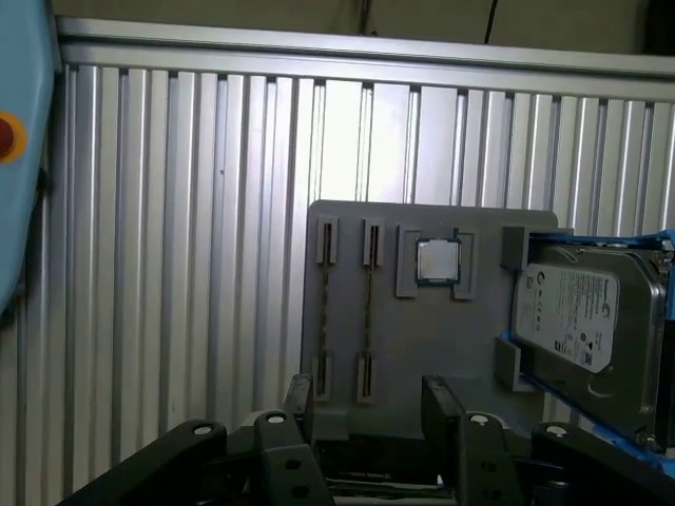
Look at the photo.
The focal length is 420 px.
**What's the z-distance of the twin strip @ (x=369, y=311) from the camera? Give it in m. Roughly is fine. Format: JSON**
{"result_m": 0.34}

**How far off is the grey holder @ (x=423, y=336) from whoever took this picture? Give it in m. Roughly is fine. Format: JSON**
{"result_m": 0.34}

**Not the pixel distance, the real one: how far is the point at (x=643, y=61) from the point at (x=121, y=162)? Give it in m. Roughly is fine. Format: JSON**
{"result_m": 0.44}

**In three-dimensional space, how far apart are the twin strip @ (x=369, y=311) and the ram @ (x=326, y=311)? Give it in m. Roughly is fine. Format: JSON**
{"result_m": 0.04}

